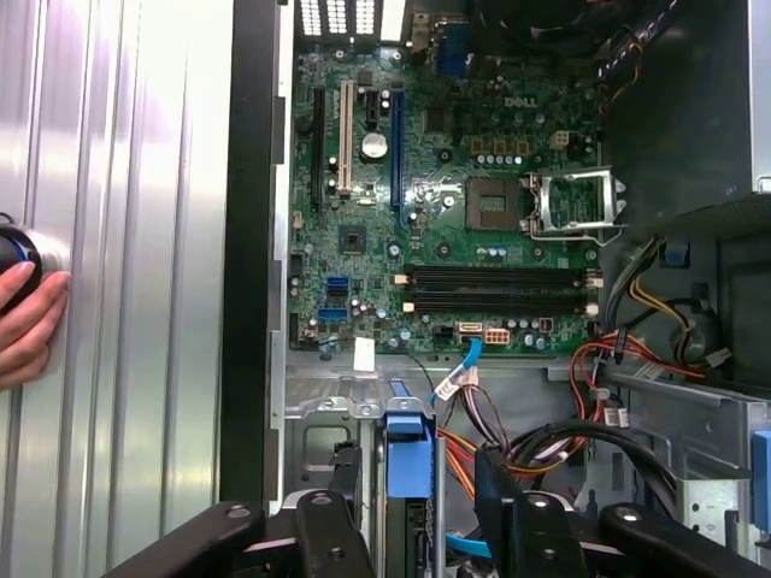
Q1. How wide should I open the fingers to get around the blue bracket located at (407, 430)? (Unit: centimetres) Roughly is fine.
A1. 2 cm

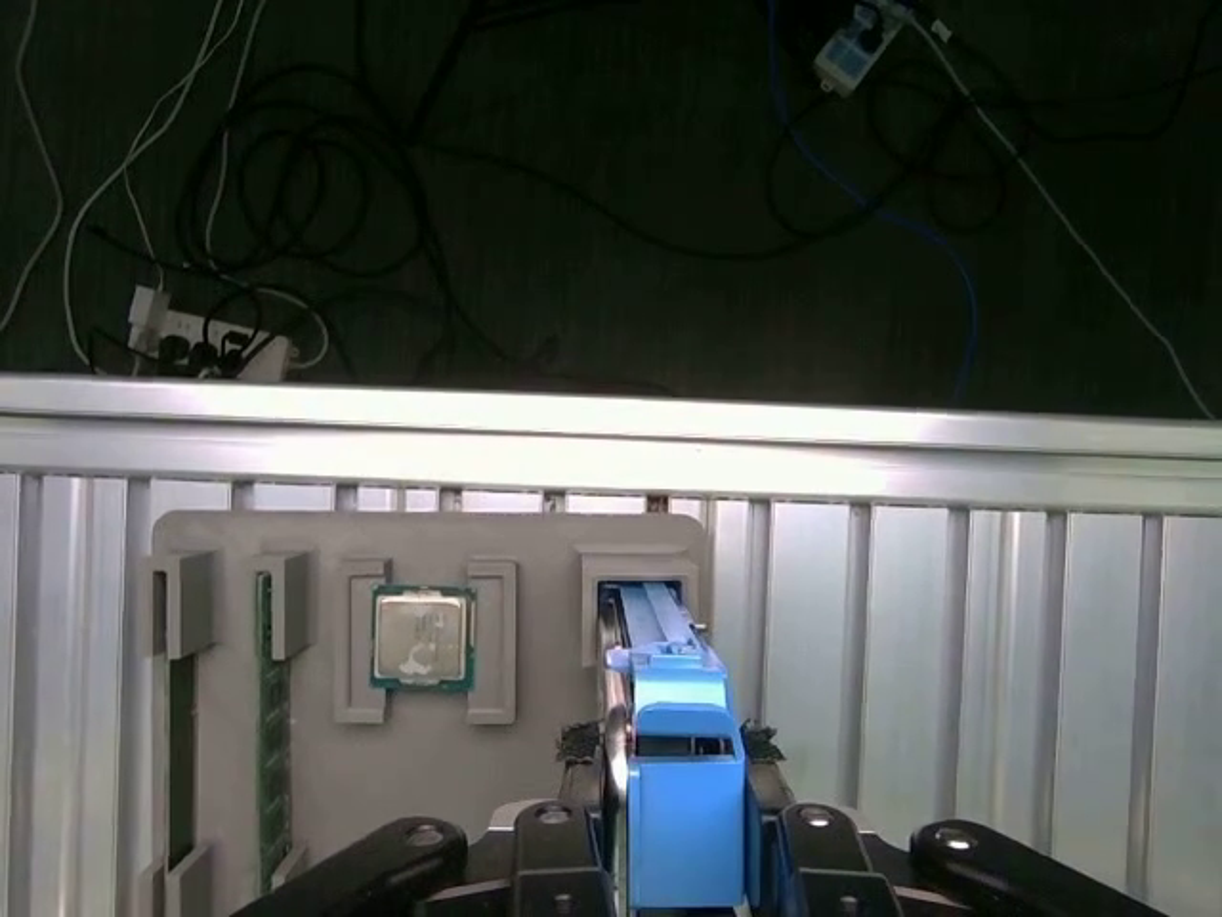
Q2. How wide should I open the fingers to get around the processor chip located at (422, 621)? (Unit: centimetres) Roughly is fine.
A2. 3 cm

